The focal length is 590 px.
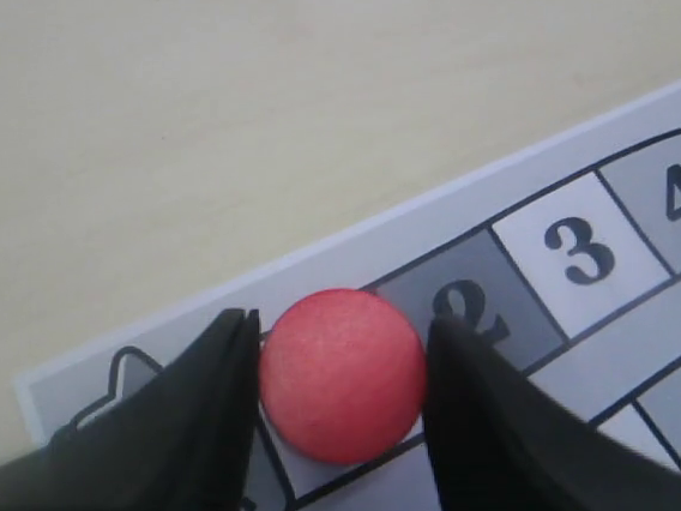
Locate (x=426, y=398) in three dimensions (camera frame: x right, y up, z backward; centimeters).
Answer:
(1.7, -2.8, -11.6)

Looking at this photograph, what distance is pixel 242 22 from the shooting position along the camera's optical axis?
0.241 m

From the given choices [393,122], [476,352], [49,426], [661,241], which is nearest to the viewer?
[476,352]

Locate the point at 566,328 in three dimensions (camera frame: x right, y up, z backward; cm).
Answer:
(7.0, -2.2, -18.4)

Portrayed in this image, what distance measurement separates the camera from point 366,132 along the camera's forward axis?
21.6cm

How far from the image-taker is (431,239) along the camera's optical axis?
19.7cm

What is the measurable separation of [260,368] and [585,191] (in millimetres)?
141

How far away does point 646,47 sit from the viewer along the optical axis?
23.5 cm

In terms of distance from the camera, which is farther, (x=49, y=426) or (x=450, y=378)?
(x=49, y=426)

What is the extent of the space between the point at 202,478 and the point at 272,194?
13.4 centimetres

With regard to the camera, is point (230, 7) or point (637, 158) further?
point (230, 7)

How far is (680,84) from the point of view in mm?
227

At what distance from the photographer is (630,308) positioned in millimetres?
187

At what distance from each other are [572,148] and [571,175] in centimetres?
1.2

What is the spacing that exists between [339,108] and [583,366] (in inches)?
4.83

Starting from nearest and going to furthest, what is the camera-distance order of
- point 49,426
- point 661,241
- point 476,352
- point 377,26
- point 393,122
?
point 476,352, point 49,426, point 661,241, point 393,122, point 377,26

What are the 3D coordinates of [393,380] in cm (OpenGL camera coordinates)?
(1.0, -2.4, -11.7)

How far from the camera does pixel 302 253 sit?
194mm

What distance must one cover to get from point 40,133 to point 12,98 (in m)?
0.021

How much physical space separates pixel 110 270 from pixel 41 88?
86mm

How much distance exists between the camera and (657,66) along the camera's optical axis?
0.231 metres

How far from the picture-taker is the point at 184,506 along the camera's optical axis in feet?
0.230

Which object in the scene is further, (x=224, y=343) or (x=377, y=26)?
(x=377, y=26)
